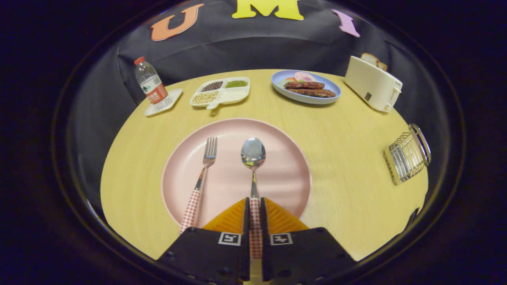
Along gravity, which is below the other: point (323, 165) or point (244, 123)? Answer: Point (323, 165)
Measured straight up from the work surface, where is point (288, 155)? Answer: Approximately 1.6 cm
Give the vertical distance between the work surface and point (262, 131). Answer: Approximately 2.0 cm
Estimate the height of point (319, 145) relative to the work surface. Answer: Approximately 0.0 cm
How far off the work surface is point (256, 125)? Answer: Approximately 2.5 cm
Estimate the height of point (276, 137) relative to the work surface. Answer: Approximately 2.1 cm
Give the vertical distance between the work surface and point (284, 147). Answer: Approximately 1.8 cm
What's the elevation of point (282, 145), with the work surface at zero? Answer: Approximately 1.8 cm
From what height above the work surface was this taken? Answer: Approximately 18.5 cm
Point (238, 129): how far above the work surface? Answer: Approximately 1.6 cm
